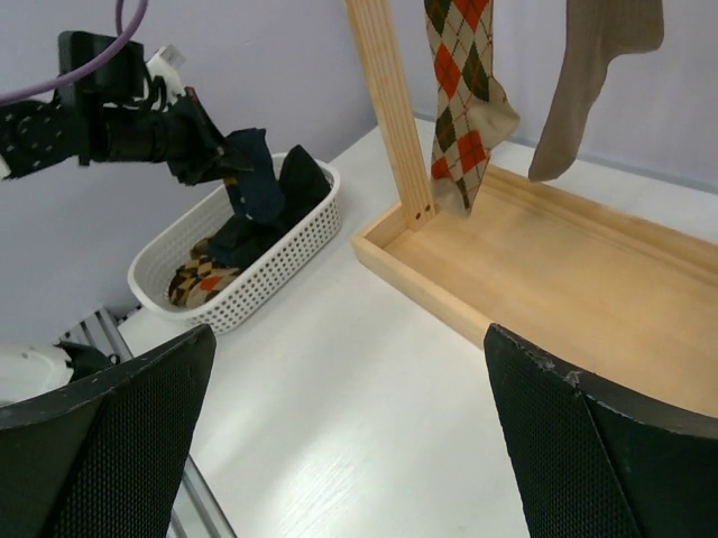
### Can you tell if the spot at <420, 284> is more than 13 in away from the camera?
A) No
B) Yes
B)

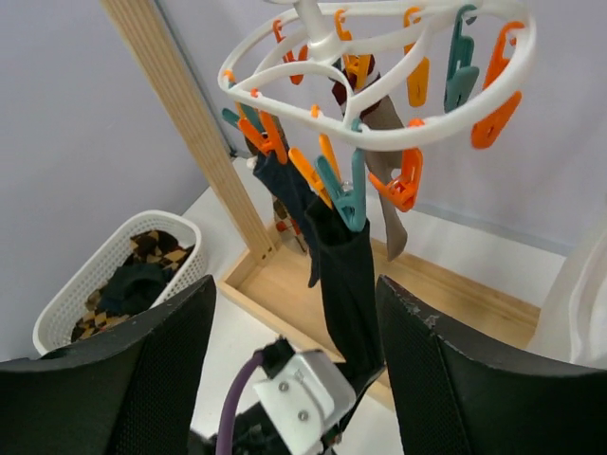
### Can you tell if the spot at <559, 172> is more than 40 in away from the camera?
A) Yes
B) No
B)

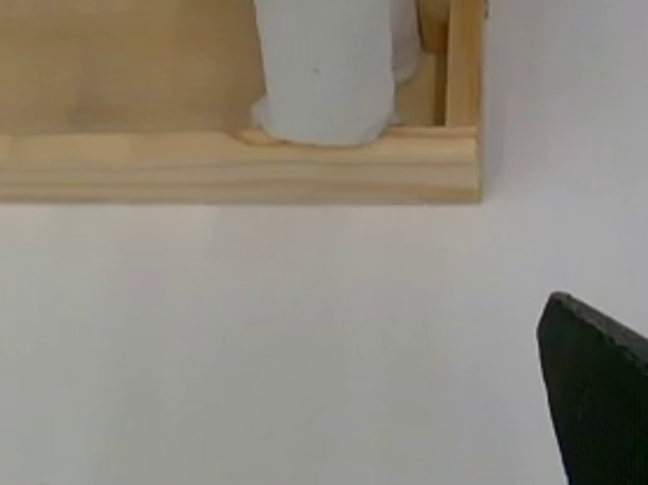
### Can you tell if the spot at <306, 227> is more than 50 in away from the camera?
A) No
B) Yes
A)

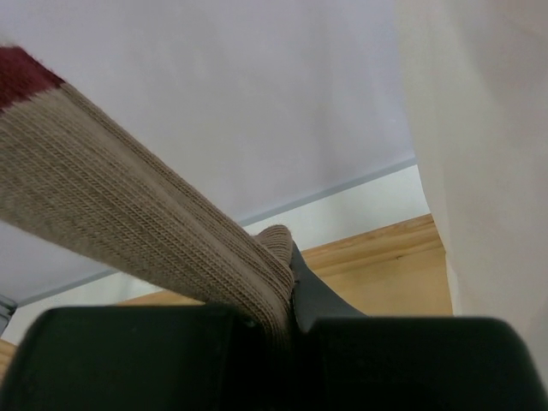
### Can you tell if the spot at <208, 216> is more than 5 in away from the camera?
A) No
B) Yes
A)

